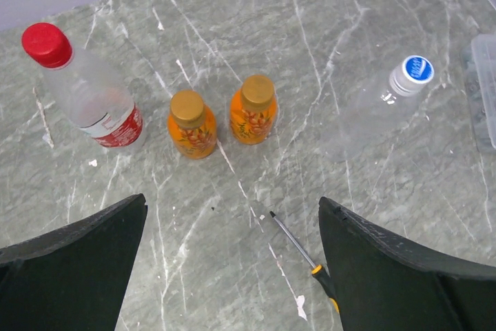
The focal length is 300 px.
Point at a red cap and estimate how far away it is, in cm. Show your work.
Pixel: (44, 41)
Edge pixels: (33, 59), (61, 31)
Apparent size = √((61 − 33)² + (59 − 31)²) = 40 px
Actual size ≈ 3.0 cm
Distance = focal length × actual size ÷ apparent size = 300 × 3.0 ÷ 40 = 22.5 cm
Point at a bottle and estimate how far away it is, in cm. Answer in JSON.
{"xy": [385, 103], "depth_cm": 29.9}
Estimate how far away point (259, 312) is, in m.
0.403
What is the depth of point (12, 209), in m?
0.409
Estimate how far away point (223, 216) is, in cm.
43.0
